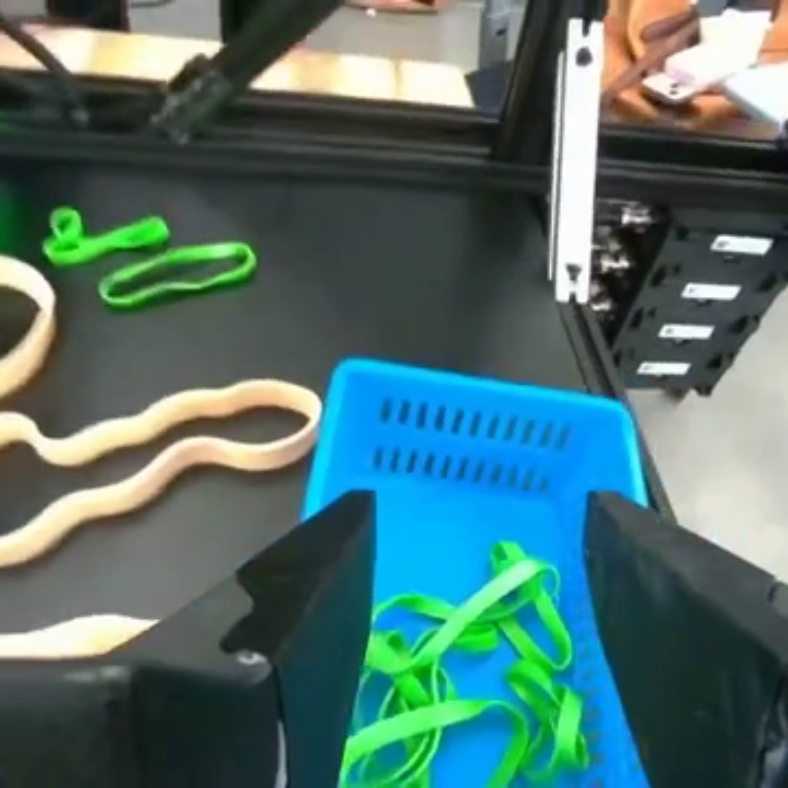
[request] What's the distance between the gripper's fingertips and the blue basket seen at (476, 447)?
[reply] 177 millimeters
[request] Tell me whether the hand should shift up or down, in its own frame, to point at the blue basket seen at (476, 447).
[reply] down
